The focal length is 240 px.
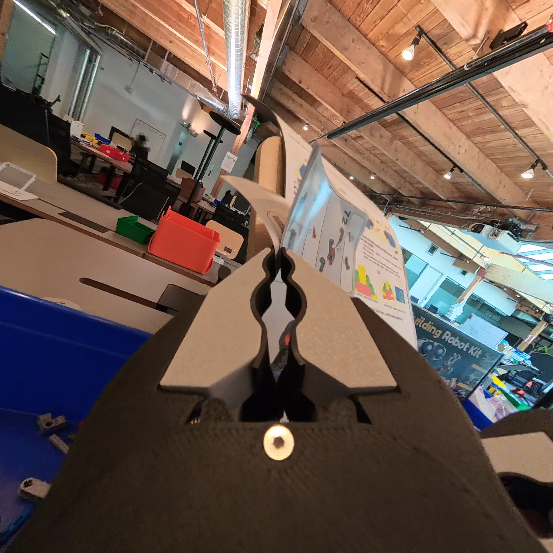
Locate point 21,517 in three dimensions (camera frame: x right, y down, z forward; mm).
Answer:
(-160, 152, 158)

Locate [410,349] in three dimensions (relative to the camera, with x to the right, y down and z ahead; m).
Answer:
(0.041, 0.022, 0.073)

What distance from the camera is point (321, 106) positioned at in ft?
15.695

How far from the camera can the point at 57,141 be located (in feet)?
9.529

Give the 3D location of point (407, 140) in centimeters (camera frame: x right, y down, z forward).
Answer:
(230.7, -238.1, 421.6)

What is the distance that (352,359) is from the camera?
70 mm

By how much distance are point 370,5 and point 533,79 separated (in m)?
1.619

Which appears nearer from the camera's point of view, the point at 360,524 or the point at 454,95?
the point at 360,524

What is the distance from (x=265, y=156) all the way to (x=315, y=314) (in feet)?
0.674

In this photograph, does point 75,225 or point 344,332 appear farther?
point 75,225

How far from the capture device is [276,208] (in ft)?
0.500

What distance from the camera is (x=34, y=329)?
192 millimetres

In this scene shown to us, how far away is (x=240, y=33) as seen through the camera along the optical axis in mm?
2535

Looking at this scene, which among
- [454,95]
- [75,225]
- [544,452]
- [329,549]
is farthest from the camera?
[454,95]

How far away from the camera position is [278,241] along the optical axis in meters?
0.132

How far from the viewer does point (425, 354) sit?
0.466 meters

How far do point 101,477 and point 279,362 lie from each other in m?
0.158

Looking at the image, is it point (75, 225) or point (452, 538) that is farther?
point (75, 225)

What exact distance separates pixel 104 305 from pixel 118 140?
238.23 inches

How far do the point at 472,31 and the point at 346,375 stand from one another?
2921mm

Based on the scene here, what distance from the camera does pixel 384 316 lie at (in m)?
0.315

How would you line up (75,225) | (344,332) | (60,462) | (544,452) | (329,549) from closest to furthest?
1. (329,549)
2. (344,332)
3. (544,452)
4. (60,462)
5. (75,225)

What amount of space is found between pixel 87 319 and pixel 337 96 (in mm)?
4936
